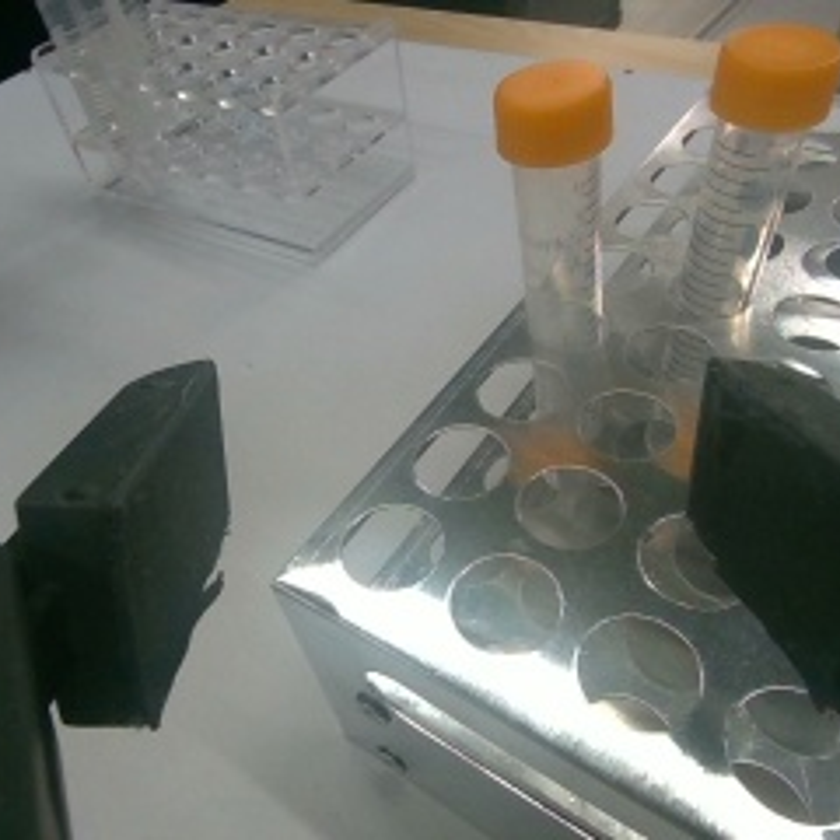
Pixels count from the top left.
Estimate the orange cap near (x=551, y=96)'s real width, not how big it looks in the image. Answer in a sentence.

In reality, the orange cap near (x=551, y=96) is 0.020 meters wide.

